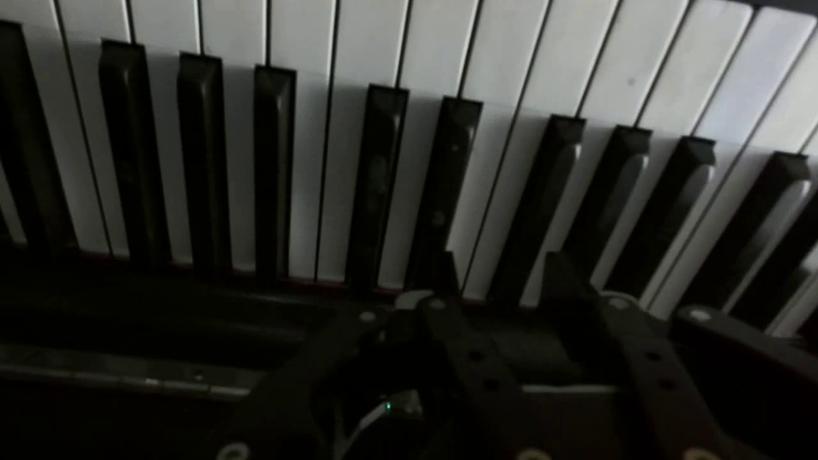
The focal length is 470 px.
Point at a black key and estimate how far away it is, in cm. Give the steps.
Location: (443, 185)
Edge pixels: (422, 191), (457, 199)
Apparent size = sqrt((457 - 422)**2 + (199 - 191)**2) = 36 px
True size ~ 1.5 cm
Depth = focal length * true size / apparent size = 470 * 1.5 / 36 = 19.6 cm
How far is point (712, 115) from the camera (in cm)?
17.4
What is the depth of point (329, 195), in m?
0.194
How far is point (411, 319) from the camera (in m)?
0.126
